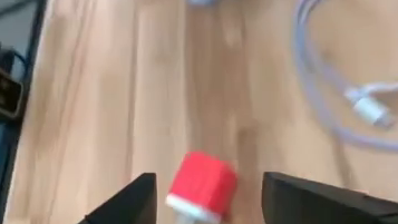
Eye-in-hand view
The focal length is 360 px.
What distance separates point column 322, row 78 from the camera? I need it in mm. 258 mm
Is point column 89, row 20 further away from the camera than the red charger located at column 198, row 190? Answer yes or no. yes
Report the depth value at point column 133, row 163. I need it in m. 0.286 m
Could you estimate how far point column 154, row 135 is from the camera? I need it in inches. 11.4 in
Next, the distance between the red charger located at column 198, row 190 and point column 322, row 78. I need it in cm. 11.8 cm
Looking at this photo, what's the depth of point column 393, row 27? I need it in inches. 10.1 in
